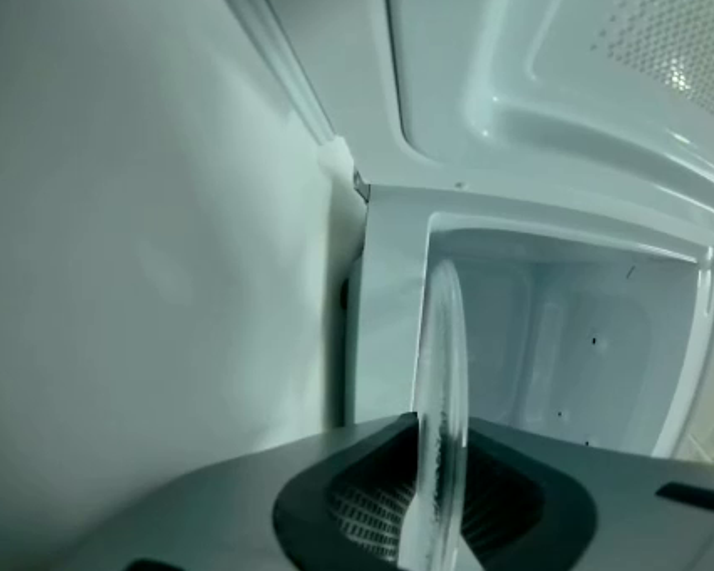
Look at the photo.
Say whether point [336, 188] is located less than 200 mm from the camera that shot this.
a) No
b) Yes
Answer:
b)
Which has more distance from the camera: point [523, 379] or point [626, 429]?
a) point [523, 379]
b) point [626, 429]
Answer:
a)
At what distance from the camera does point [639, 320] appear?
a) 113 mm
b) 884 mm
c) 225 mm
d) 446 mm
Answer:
a)
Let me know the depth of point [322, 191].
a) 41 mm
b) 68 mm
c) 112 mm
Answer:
c)
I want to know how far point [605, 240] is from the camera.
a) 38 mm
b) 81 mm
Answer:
b)
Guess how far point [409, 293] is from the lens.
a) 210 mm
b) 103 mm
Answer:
b)
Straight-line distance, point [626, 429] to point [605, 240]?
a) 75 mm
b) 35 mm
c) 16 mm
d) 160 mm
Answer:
d)
